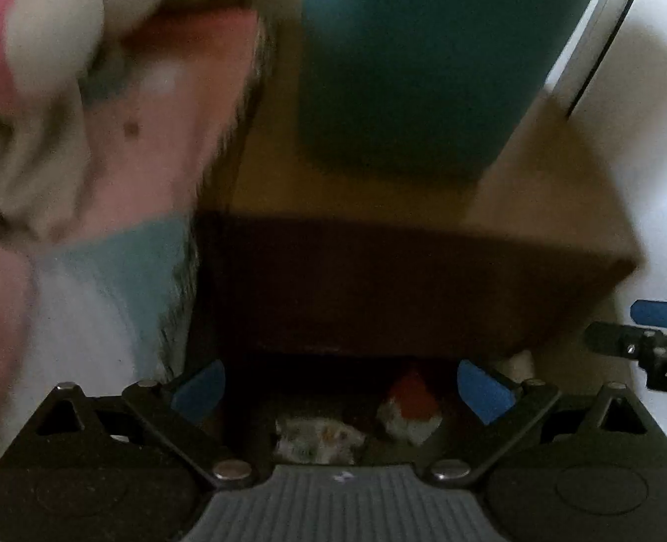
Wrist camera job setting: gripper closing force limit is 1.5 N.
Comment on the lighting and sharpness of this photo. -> The photo is dim and rather blurry, with deep shadow in the lower middle.
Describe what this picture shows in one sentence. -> A gripper with blue-tipped fingers faces a dark space under a brown surface holding a teal container, with two small scrap-like items in the shadow and a multicoloured fabric to the left.
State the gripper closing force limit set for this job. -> The gripper closing force limit is 1.5 N.
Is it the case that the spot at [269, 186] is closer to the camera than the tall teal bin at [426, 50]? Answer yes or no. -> No
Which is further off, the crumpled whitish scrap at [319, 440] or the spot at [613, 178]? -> The crumpled whitish scrap at [319, 440]
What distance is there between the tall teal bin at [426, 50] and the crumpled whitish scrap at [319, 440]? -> Approximately 54.8 centimetres
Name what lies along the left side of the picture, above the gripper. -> A multicoloured fabric with a fringed edge
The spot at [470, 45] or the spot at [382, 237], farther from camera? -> The spot at [382, 237]
